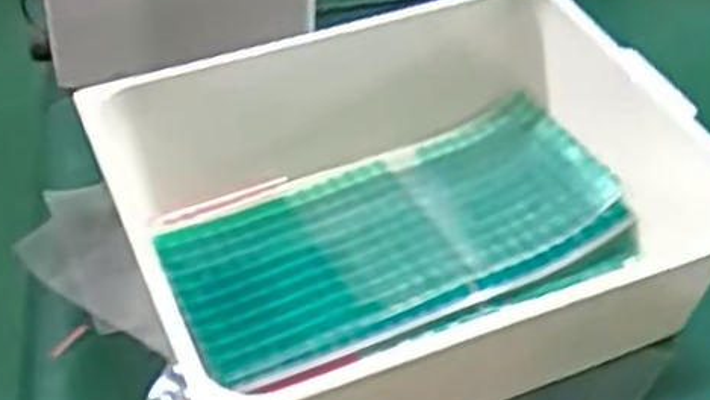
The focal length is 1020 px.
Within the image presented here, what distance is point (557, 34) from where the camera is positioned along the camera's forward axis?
2.489 ft

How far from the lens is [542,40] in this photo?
2.515ft

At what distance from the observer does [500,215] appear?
0.729 metres

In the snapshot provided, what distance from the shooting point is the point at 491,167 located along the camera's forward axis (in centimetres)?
76.7

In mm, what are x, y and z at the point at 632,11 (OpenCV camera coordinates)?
(261, -178, 967)

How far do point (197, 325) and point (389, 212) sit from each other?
16.4 cm

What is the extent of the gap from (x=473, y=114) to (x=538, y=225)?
12.8 centimetres

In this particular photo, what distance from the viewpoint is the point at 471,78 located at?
2.612ft

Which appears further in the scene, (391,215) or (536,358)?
(391,215)

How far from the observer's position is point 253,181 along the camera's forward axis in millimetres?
766

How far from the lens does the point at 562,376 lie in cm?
64.9

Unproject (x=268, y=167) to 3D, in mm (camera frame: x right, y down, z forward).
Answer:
(-65, -24, 769)

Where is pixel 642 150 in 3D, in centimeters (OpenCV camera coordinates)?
(20.0, -3.4, 71.4)

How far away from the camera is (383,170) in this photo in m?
0.762

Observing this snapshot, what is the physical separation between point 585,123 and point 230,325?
11.69 inches

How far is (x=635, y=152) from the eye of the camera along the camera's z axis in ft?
2.365

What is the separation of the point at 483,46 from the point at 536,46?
40 mm

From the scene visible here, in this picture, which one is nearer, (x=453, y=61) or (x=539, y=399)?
(x=539, y=399)

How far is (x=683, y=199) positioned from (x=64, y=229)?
42.4 centimetres

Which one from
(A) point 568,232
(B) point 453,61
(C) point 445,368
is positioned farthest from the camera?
(B) point 453,61

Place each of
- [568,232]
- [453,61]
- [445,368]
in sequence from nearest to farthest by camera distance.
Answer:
[445,368]
[568,232]
[453,61]

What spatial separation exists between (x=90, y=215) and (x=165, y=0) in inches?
7.73

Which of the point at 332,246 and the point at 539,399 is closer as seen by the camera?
the point at 539,399
